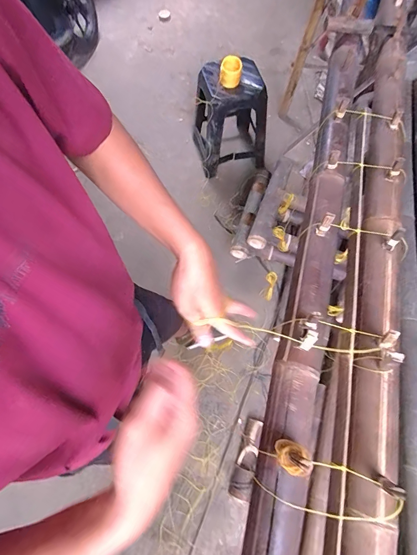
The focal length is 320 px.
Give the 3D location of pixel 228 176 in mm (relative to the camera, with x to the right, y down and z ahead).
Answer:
(111, -567, 1786)

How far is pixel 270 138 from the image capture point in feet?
6.904

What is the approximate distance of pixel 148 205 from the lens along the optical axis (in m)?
0.391

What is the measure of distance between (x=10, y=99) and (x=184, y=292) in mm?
249

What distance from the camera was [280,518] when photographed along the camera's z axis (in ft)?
1.356

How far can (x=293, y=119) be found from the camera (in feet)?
6.667

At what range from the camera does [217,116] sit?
152.9 centimetres

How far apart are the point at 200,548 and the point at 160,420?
123.2 cm

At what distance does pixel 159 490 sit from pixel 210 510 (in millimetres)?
1156

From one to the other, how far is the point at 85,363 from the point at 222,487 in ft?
3.688

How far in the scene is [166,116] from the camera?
7.108 feet

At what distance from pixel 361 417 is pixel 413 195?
1.090 meters

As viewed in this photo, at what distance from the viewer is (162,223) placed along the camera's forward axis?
38.9 centimetres

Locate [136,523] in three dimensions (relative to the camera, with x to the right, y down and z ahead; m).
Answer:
(-0.059, 0.201, 0.261)

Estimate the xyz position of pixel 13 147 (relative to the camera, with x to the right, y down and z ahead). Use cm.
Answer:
(-14.2, -9.5, 23.2)

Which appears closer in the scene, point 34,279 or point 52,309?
point 34,279

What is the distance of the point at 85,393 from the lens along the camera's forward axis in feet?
1.257

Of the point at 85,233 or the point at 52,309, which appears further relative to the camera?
the point at 85,233

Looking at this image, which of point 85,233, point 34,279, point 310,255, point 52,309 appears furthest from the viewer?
point 310,255

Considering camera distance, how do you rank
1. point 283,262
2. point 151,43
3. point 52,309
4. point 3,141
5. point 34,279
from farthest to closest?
point 151,43 → point 283,262 → point 52,309 → point 34,279 → point 3,141

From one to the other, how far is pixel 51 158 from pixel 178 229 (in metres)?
0.153

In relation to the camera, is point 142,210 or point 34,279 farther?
point 142,210

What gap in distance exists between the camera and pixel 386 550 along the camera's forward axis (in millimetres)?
398
